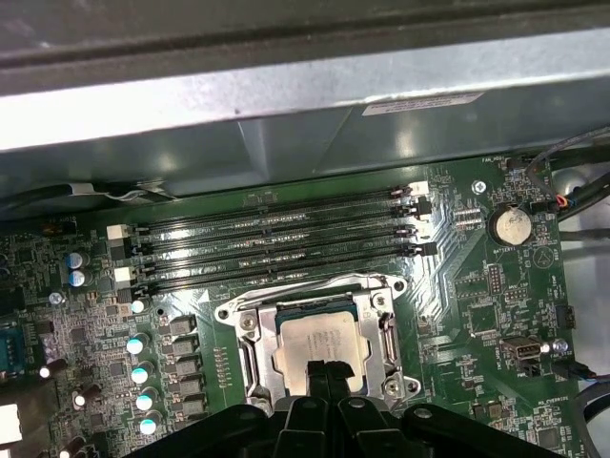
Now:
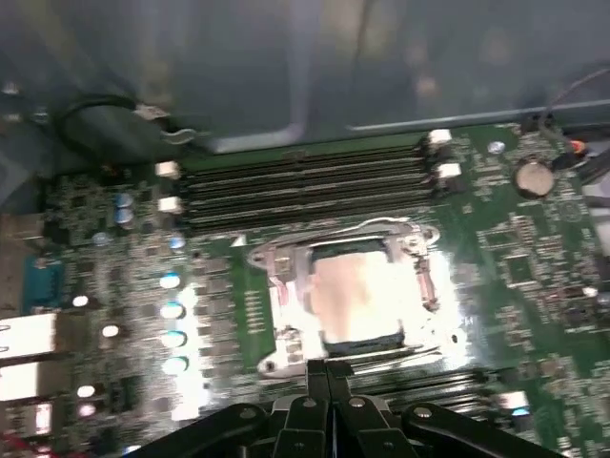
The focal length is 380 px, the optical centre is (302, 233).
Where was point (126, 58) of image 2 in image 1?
[43, 169]
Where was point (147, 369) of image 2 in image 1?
[122, 424]
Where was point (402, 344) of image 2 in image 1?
hidden
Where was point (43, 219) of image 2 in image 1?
out of view
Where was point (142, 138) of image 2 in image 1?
[84, 200]
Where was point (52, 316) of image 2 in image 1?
[15, 407]
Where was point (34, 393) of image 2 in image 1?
out of view
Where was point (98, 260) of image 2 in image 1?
[57, 320]
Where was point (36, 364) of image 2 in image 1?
[8, 450]
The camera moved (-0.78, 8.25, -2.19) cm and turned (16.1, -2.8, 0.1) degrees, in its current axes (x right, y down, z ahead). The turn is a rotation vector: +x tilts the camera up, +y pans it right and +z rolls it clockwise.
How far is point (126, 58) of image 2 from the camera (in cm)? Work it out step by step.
Match in image 1: (43, 169)
Lens distortion: small
With the camera's turn undone = (43, 169) rotated by (-16.1, 2.8, -0.1) degrees = (71, 277)
Parallax in y = 277 - 58 = 219 px
Pixels from centre = 277 - 233 = 44 px
Depth = (focal length * move down - pixels from centre * move ahead) / parallax = (380 * 8.25 - 44 * (-2.19)) / 219 = (3135 - (-96.36)) / 219 = 3231.36 / 219 = 14.8 cm
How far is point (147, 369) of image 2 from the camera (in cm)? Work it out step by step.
Match in image 1: (122, 424)
Lens distortion: small
With the camera's turn undone = (122, 424) rotated by (-16.1, 2.8, -0.1) degrees = (109, 577)
Parallax in y = 577 - 369 = 208 px
Pixels from centre = 577 - 233 = 344 px
Depth = (focal length * move down - pixels from centre * move ahead) / parallax = (380 * 8.25 - 344 * (-2.19)) / 208 = (3135 - (-753.36)) / 208 = 3888.36 / 208 = 18.7 cm
